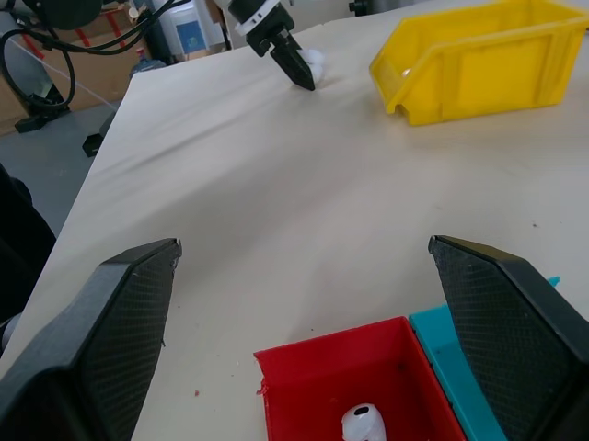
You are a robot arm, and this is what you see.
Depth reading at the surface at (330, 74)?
52.3 centimeters
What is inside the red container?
A small white object with dark marks
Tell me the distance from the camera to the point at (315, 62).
50.1 centimeters
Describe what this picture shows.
Two dark gripper fingers reach over a pale table with a red container holding a small white object, a teal container beside it, a yellow bin, and another robot gripper by a white item in the background.
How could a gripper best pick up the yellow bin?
Pinch one wall at the rim
